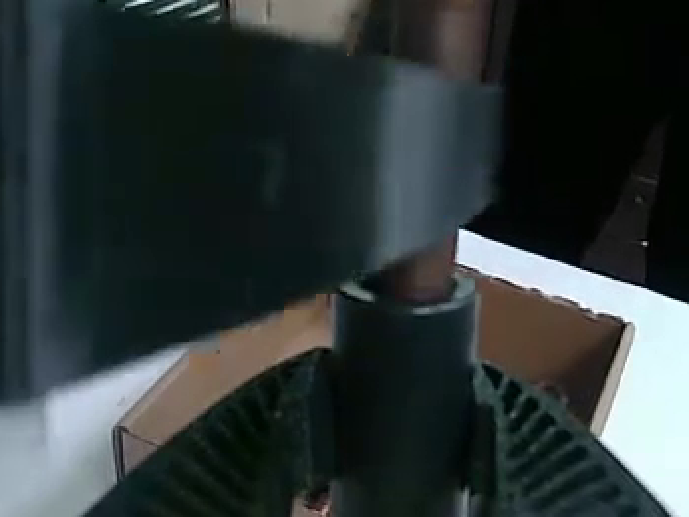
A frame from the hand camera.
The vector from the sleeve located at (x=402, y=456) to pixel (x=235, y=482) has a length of 1.2 inches.
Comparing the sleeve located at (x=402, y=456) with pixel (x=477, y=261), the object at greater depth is pixel (x=477, y=261).
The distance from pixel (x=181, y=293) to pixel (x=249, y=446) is 1.6 inches.
